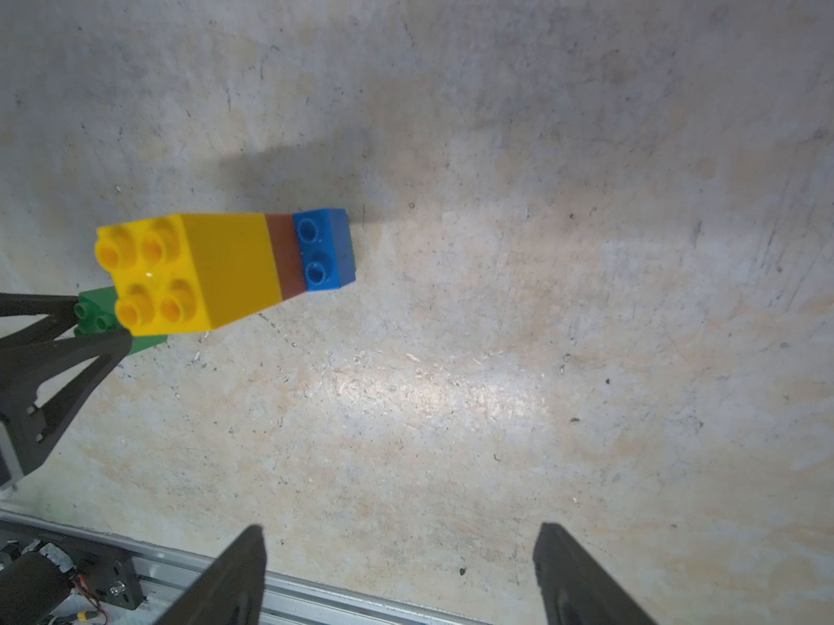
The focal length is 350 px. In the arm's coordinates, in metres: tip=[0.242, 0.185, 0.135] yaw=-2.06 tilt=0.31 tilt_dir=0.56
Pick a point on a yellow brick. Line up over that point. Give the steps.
Yellow brick: pixel (230, 270)
Going straight down, the gripper lands at: (464, 355)
Error right in the picture: about -0.065 m
Error up in the picture: about 0.059 m
Picture right, in the arm's axes = (cos(yaw), sin(yaw)) = (cos(-2.06), sin(-2.06)) = (-0.470, -0.883)
Picture up, in the arm's axes = (-sin(yaw), cos(yaw)) = (0.883, -0.470)
Move = error right * picture right + error up * picture up = -0.065 * (-0.470, -0.883) + 0.059 * (0.883, -0.470) = (0.083, 0.030) m
Target = tip + move = (0.242, 0.185) + (0.083, 0.030) = (0.325, 0.215) m
Distance to move = sqrt(0.083^2 + 0.030^2) = 0.088 m
Already lined up (within 0.02 m)? 0.088 >= 0.02, so no
